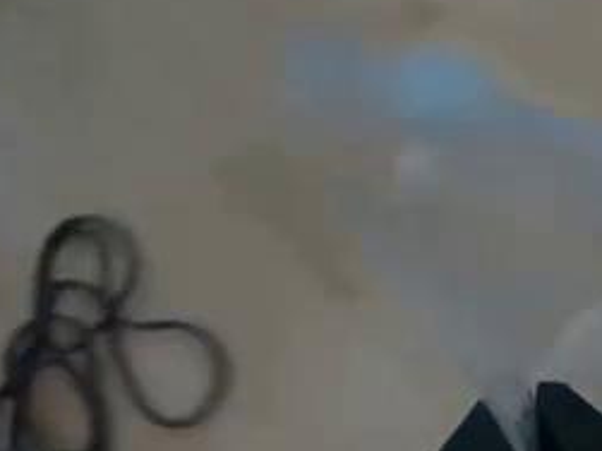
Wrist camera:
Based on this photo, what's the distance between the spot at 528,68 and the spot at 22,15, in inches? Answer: 7.6 inches
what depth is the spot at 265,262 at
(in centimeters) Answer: 23.9 centimeters
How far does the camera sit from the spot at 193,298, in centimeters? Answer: 24.6 centimeters
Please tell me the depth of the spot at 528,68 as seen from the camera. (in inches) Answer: 8.6 inches
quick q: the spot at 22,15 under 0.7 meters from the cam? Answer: yes
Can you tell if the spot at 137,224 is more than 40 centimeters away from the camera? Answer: no
